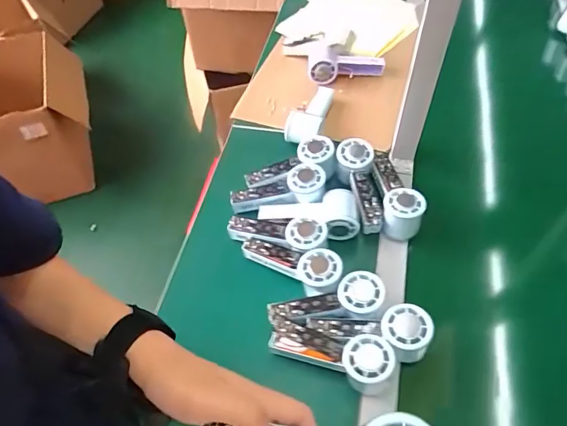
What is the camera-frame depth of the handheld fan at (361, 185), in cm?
68.3
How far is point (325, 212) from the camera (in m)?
0.627
